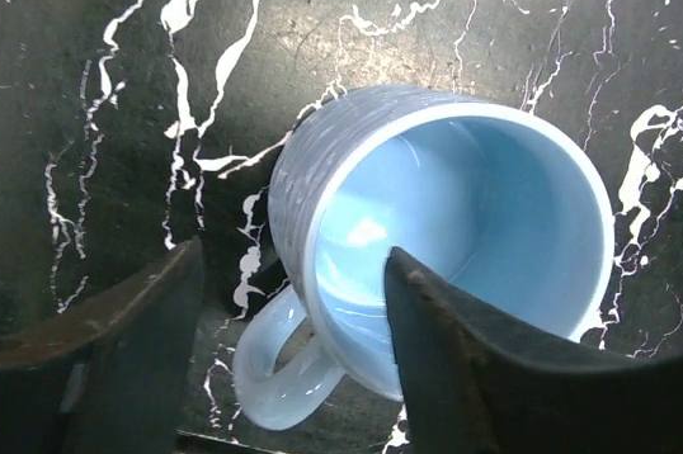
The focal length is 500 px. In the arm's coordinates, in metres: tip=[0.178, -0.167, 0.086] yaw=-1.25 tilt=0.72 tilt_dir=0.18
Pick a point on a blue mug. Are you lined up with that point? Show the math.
Blue mug: pixel (465, 181)
Where the gripper would land if lowered straight down: (290, 258)
Gap right in the picture ≈ 0.082 m
Gap up in the picture ≈ 0.014 m
Picture right, in the arm's axes = (cos(yaw), sin(yaw)) = (cos(-1.25), sin(-1.25)) = (0.315, -0.949)
Picture up, in the arm's axes = (-sin(yaw), cos(yaw)) = (0.949, 0.315)
Move = gap right × picture right + gap up × picture up = 0.082 × (0.315, -0.949) + 0.014 × (0.949, 0.315) = (0.039, -0.073) m
Target = tip + move = (0.178, -0.167) + (0.039, -0.073) = (0.217, -0.240) m
Length of the move = √(0.039² + (-0.073)²) = 0.083 m
Lined up (within 0.02 m)? 0.083 ≥ 0.02, so no
